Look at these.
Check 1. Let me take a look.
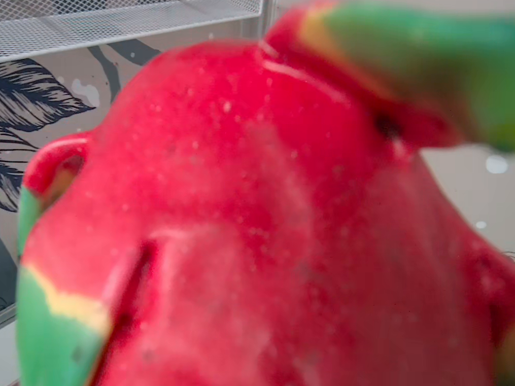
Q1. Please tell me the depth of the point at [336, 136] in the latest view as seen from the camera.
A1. Approximately 5.7 cm.

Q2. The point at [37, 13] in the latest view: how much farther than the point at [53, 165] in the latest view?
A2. Approximately 27.9 cm.

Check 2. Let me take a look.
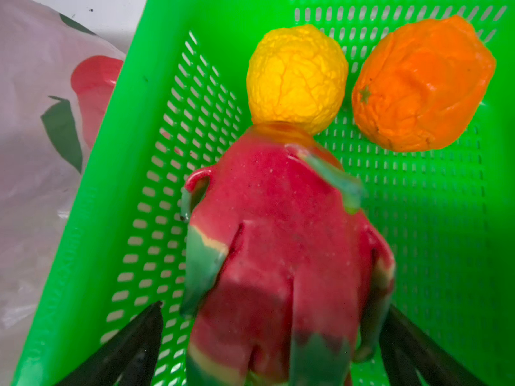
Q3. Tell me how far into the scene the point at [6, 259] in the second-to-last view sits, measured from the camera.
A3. Approximately 47.2 cm.

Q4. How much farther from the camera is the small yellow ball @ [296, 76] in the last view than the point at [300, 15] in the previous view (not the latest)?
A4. 6.5 cm.

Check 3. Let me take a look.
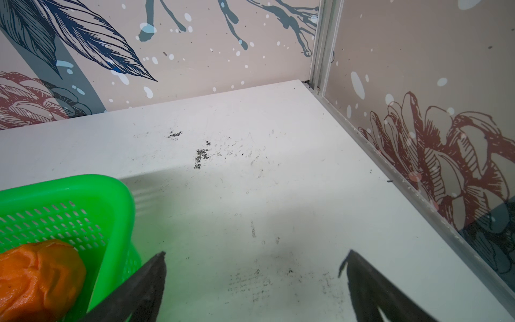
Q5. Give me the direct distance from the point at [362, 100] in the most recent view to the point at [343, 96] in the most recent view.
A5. Approximately 7.1 cm.

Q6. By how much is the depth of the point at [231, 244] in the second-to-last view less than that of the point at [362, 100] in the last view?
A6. 30.3 cm.

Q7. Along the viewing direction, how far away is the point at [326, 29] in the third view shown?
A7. Approximately 43.5 cm.

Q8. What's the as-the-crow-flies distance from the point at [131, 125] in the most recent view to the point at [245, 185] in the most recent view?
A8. Approximately 30.5 cm.

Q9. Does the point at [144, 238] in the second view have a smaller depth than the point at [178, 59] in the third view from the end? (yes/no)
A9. No.

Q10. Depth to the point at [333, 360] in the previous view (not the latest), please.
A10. Approximately 7.1 cm.

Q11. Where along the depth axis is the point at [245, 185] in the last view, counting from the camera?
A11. Approximately 28.3 cm.

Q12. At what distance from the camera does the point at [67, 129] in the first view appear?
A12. Approximately 46.5 cm.

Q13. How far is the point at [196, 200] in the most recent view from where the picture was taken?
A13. Approximately 26.8 cm.

